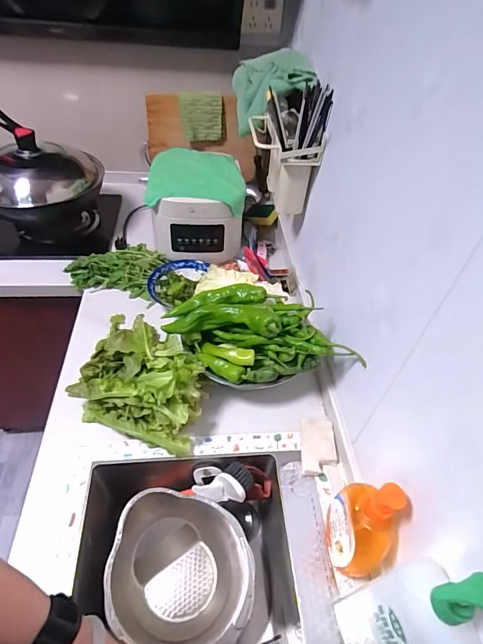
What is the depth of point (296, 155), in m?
0.796
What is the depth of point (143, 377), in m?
0.604
